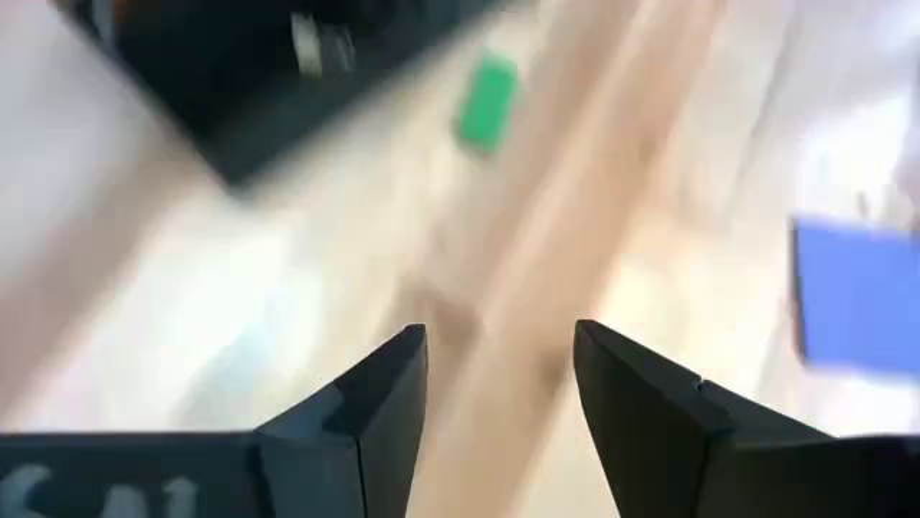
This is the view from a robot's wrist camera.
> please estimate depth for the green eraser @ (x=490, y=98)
0.216 m
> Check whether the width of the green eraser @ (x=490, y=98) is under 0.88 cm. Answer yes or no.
no
